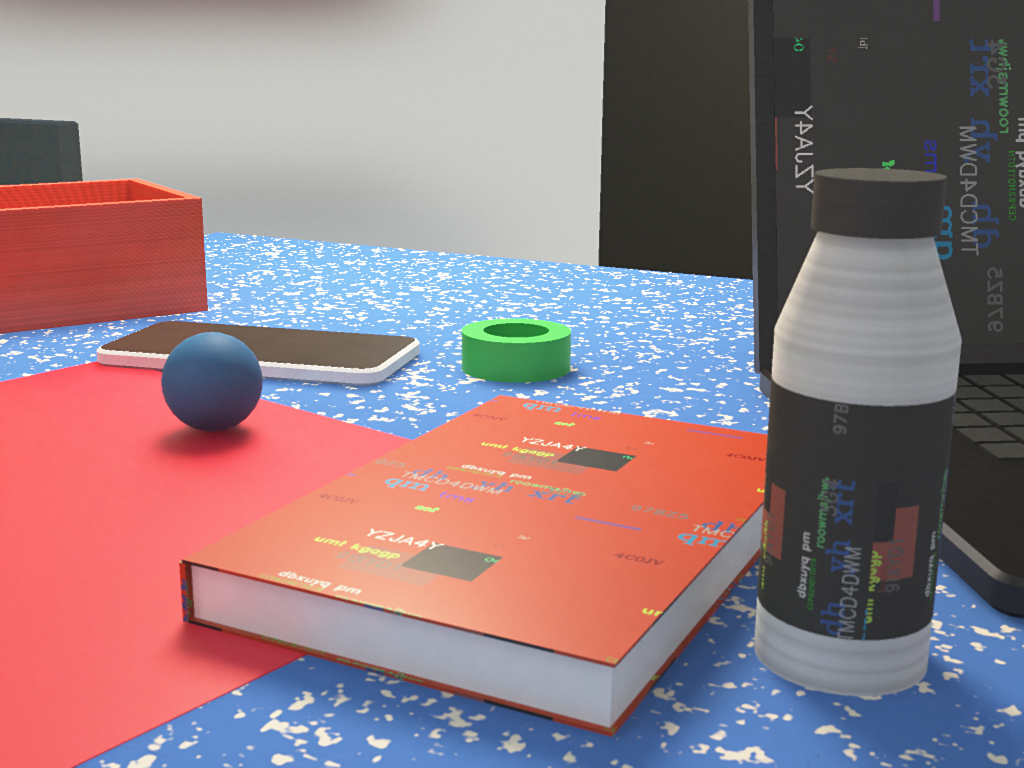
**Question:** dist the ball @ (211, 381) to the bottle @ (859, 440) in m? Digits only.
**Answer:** 0.278

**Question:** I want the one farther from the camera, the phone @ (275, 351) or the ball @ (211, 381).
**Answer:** phone

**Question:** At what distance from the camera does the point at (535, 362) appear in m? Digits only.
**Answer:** 0.587

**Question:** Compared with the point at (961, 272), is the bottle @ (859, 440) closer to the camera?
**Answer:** yes

